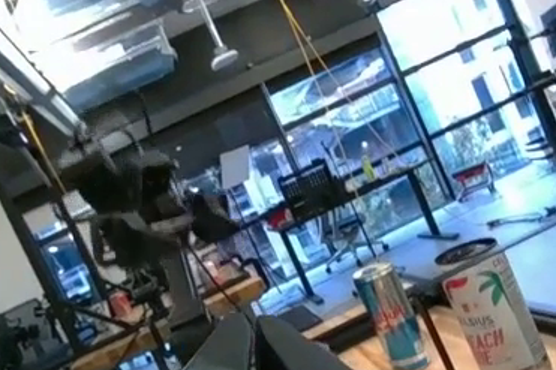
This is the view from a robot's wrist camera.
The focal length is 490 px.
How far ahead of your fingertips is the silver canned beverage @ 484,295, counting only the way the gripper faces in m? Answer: ~0.281 m
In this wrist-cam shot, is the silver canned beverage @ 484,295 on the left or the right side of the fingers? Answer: right
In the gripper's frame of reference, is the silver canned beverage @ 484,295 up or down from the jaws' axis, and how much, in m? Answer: 0.121 m down
